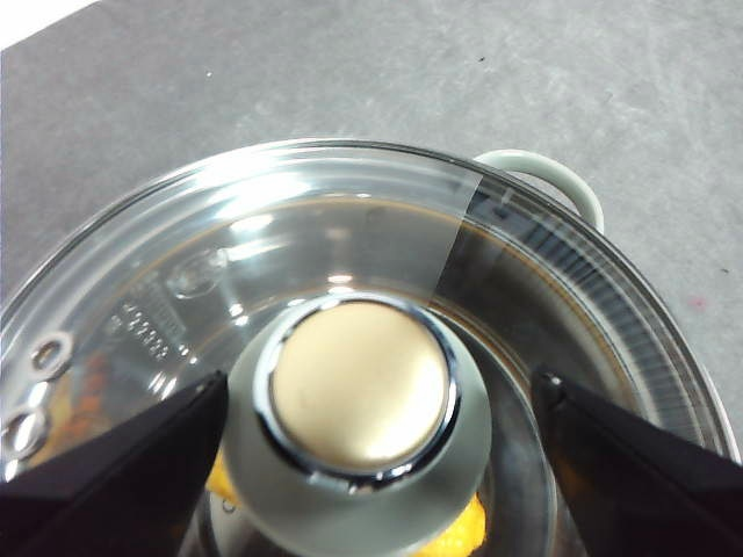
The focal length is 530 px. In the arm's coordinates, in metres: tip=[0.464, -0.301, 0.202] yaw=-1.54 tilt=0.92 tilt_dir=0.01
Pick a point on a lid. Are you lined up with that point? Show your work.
Lid: pixel (153, 301)
Where the gripper would land, going straight down: (379, 385)
Gap right in the picture ~ -0.086 m
Gap up in the picture ~ 0.055 m
Picture right, in the arm's axes = (cos(yaw), sin(yaw)) = (cos(-1.54), sin(-1.54)) = (0.031, -1.000)
Picture up, in the arm's axes = (-sin(yaw), cos(yaw)) = (1.000, 0.031)
Move = gap right * picture right + gap up * picture up = -0.086 * (0.031, -1.000) + 0.055 * (1.000, 0.031) = (0.052, 0.088) m
Goal = tip + move = (0.464, -0.301) + (0.052, 0.088) = (0.516, -0.213) m
Length of the move = sqrt(0.052**2 + 0.088**2) = 0.102 m
Lined up (within 0.02 m)? 0.102 >= 0.02, so no
